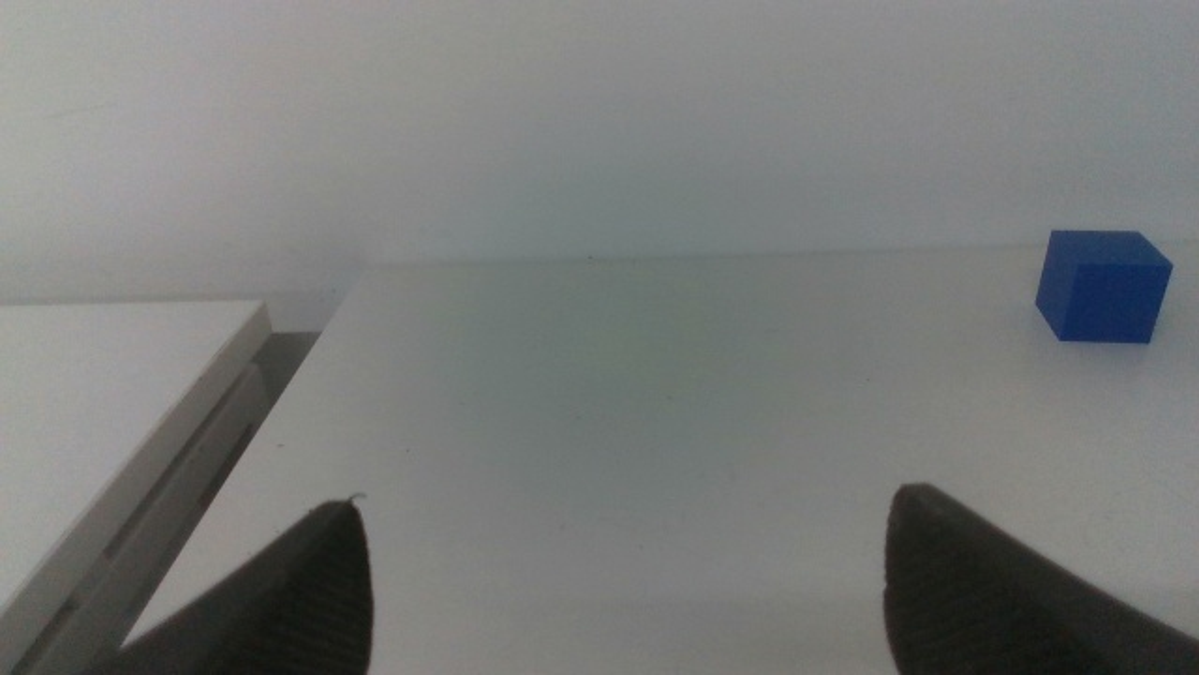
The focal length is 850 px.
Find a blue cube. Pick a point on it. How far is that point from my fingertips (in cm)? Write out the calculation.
Where the fingertips would meet: pixel (635, 546), depth ≈ 11.9 cm
Blue cube: pixel (1106, 274), depth ≈ 47.3 cm
Ahead = object depth − fingertip depth = 47.3 − 11.9 = 35.4 cm
Right of the fingertips ≈ 27.2 cm
Down from the fingertips ≈ -6.6 cm
Total distance = √(ahead² + right² + down²) = √(35.4² + 27.2² + (-6.6)²) = 45.1 cm
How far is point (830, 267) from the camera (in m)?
0.604
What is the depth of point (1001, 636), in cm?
8.7
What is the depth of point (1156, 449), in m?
0.406
